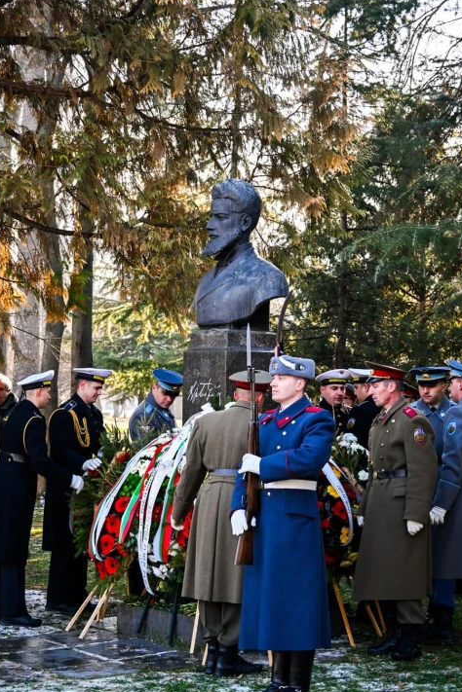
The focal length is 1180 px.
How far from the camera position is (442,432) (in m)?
9.41

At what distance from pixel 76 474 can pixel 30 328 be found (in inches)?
477

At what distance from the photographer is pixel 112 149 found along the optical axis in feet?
39.3

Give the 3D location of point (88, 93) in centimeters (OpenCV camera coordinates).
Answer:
(-147, -261, 1211)

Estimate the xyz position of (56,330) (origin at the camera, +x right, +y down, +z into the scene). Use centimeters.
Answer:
(-290, -26, 1958)

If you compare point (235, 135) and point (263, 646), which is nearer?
point (263, 646)

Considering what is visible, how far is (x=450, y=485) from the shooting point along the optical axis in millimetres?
8846

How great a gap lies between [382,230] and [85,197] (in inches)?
132

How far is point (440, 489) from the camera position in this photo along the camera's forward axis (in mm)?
8831

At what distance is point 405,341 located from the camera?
57.8 ft

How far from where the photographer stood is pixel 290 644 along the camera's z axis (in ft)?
20.7

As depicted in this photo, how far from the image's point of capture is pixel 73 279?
41.6ft

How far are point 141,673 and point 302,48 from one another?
793 cm

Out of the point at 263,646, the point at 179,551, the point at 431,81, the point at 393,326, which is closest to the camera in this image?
the point at 263,646

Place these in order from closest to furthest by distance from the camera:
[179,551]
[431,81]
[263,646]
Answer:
[263,646]
[179,551]
[431,81]

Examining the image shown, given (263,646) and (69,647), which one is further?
(69,647)

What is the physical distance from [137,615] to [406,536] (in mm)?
2073

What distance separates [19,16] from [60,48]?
949 millimetres

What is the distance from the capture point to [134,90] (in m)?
12.2

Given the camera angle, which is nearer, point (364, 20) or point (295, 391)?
point (295, 391)

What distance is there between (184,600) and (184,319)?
5605 millimetres

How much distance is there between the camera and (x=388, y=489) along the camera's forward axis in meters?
8.09

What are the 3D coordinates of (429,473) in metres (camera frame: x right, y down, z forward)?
(1.33, 0.85, 7.96)
